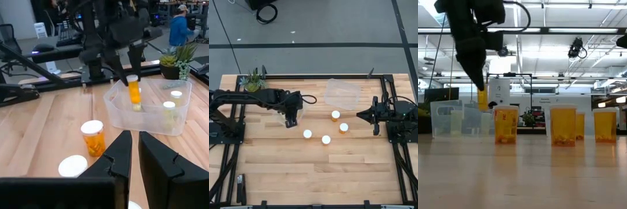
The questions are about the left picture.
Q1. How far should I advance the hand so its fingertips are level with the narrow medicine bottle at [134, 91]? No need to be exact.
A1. Around 31 centimetres to go.

